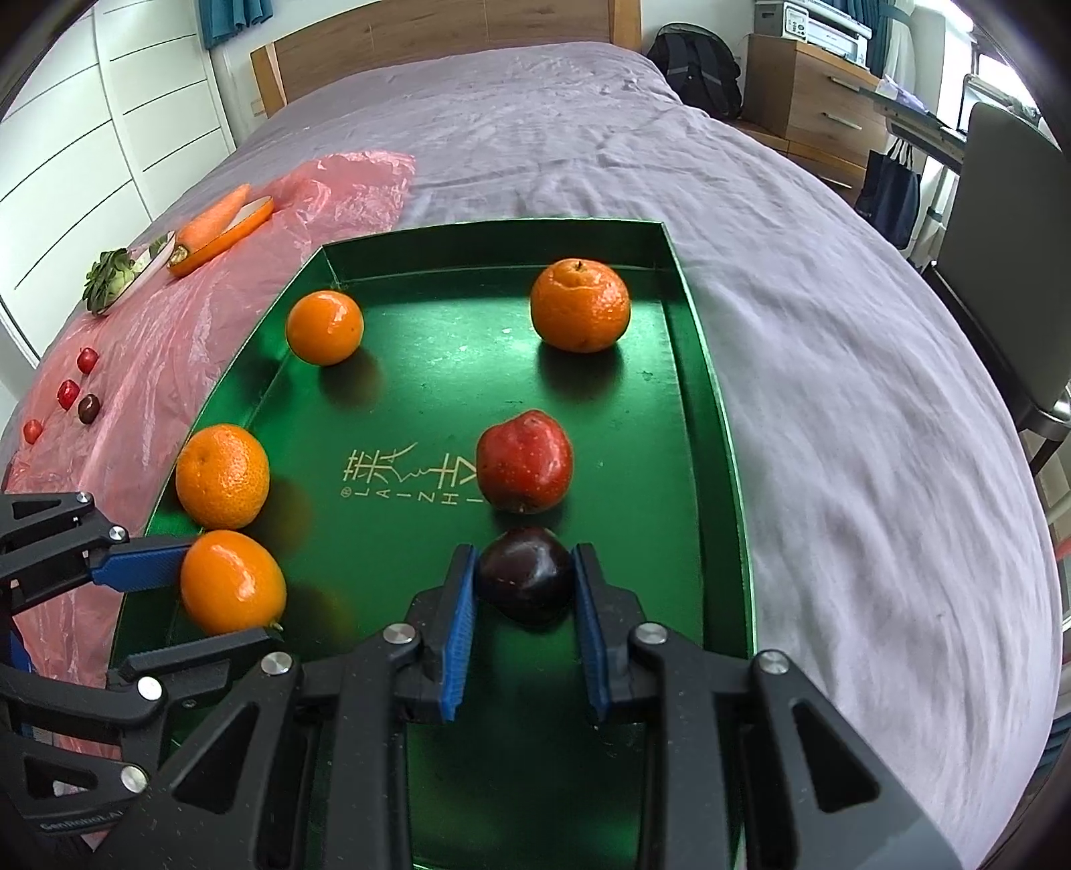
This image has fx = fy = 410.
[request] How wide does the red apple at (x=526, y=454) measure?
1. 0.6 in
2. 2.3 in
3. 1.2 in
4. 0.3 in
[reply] 3.
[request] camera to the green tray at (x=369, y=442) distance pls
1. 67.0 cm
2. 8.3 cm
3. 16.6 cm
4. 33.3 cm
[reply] 3.
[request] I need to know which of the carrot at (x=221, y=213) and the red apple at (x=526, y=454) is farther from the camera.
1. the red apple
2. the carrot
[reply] 2.
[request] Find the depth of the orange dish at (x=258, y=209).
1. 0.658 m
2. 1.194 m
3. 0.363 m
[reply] 3.
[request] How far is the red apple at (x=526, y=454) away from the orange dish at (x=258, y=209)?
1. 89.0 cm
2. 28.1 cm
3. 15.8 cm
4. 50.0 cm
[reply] 4.
